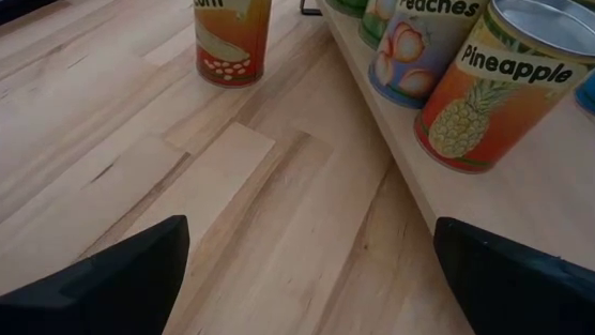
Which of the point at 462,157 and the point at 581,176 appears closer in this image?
the point at 462,157

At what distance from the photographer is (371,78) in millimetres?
300

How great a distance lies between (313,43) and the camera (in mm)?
402

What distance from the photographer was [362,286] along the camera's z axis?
237 millimetres

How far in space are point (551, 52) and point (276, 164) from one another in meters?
0.190

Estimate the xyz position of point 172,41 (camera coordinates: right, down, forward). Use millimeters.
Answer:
(-130, -132, 359)

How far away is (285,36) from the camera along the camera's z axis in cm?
40.0

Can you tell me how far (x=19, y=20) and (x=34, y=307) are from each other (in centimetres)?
40.9

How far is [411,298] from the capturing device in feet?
0.782

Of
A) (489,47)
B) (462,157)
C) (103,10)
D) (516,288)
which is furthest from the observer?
(103,10)

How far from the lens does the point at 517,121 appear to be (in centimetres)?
21.5

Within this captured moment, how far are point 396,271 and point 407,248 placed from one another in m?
0.022

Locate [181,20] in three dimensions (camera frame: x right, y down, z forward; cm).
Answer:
(-13.0, -16.3, 38.4)

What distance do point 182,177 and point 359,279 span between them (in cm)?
15.0

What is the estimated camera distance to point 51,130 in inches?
10.45

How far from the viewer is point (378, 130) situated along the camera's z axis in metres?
0.333

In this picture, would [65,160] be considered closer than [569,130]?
Yes

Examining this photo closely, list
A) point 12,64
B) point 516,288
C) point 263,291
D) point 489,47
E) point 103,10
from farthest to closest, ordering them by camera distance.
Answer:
point 103,10 → point 12,64 → point 263,291 → point 489,47 → point 516,288

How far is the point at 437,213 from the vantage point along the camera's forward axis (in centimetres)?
22.9

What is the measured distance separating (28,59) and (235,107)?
0.193 meters

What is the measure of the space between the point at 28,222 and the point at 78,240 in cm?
3.6

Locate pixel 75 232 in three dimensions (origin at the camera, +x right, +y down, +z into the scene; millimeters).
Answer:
(-146, 43, 221)

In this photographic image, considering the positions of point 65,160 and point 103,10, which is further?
point 103,10
